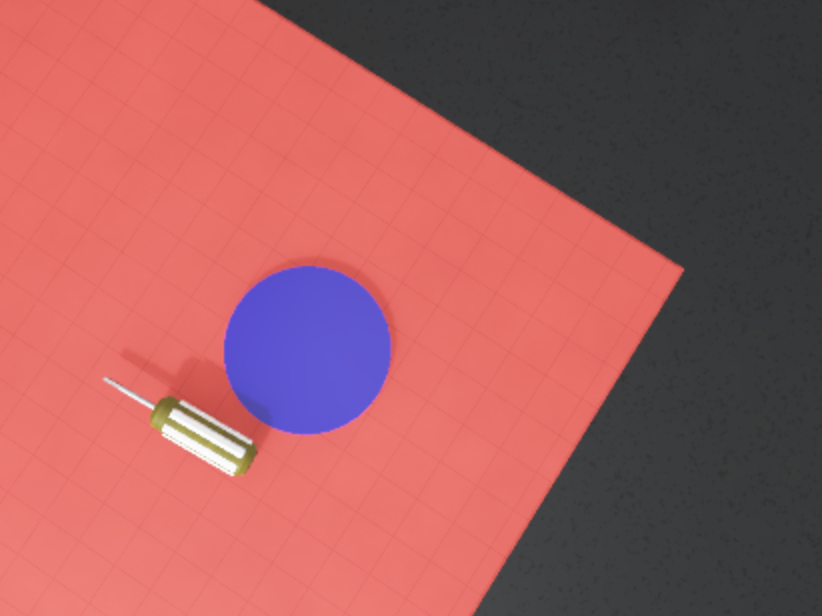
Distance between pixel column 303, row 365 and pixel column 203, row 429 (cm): 6.3 centimetres
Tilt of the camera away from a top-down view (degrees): 3°
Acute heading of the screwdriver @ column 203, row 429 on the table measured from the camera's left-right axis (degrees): 29°
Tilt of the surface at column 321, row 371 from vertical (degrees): 90°
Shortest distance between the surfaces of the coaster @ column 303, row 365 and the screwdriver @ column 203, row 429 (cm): 1.2 centimetres
